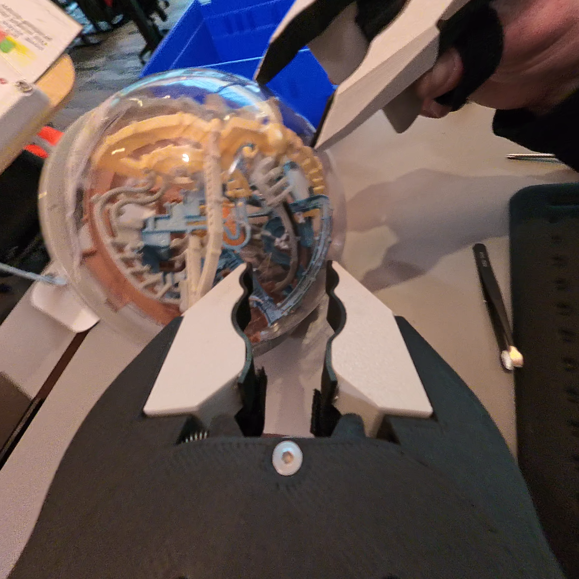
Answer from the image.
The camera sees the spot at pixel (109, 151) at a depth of 122mm.
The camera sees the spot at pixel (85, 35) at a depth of 3267mm.
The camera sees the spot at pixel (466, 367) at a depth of 208mm.
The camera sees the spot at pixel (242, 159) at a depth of 124mm.
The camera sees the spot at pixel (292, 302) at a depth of 147mm.
